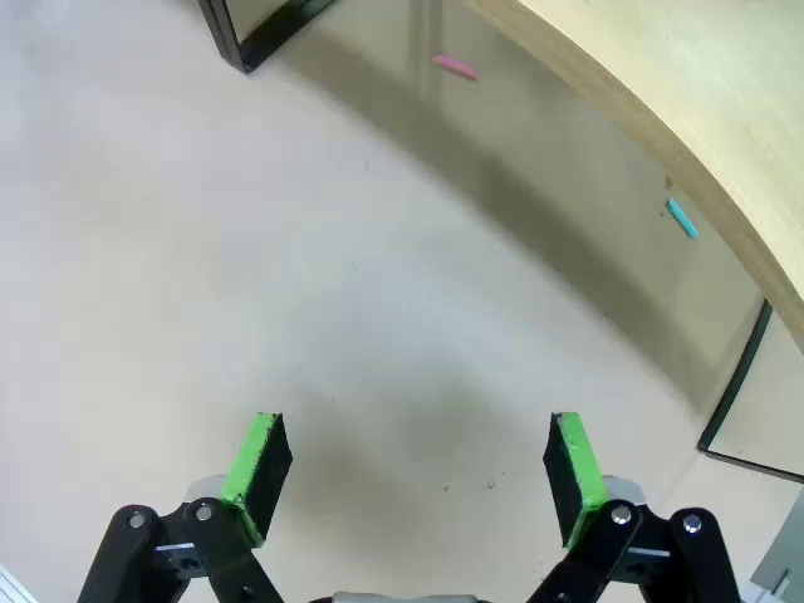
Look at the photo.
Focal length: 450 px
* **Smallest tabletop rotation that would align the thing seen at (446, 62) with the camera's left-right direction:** 27 degrees
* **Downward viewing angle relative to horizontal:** 83 degrees
